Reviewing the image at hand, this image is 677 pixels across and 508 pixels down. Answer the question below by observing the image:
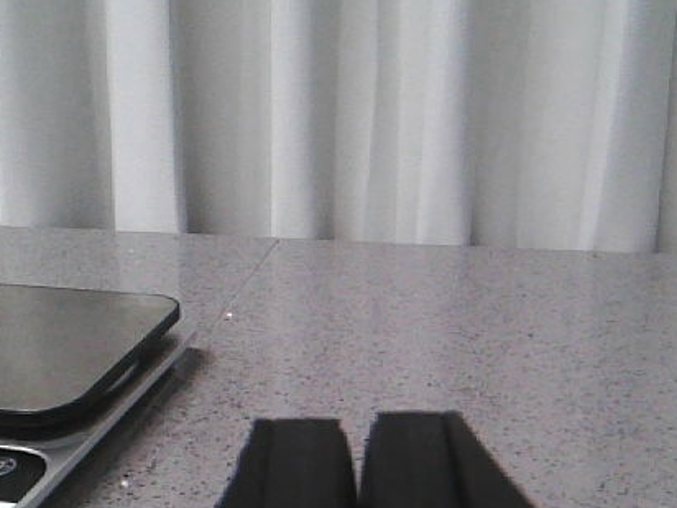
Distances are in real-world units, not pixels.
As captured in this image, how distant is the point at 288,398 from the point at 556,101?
0.41m

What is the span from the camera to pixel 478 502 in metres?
0.08

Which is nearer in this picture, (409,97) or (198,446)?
(198,446)

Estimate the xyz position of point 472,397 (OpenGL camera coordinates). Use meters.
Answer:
(0.070, -0.075, -0.423)

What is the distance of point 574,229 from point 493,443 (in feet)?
1.26

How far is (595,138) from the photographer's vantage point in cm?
69.1

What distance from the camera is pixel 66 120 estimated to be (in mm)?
758

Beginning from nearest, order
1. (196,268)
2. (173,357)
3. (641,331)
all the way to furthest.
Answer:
1. (173,357)
2. (641,331)
3. (196,268)

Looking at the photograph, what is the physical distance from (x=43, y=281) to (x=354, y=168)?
286mm

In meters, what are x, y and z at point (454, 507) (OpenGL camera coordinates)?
(0.012, -0.027, -0.085)

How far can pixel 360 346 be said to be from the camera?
1.599 ft

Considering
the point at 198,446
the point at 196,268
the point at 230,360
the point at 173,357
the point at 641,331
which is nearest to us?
the point at 198,446

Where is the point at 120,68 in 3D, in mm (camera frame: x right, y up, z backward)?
(-192, 164, -718)

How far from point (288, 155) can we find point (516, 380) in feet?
1.14

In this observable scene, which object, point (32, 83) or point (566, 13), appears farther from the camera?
point (32, 83)

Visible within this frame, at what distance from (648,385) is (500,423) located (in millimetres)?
101

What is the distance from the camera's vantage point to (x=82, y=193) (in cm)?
78.1

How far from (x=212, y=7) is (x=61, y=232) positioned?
0.24 m

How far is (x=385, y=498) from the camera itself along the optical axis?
0.284 ft

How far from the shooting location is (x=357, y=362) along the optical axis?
46.3 centimetres

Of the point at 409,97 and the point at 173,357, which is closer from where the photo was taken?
the point at 173,357

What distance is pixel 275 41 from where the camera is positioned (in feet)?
2.25

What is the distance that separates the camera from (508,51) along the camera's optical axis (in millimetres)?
694
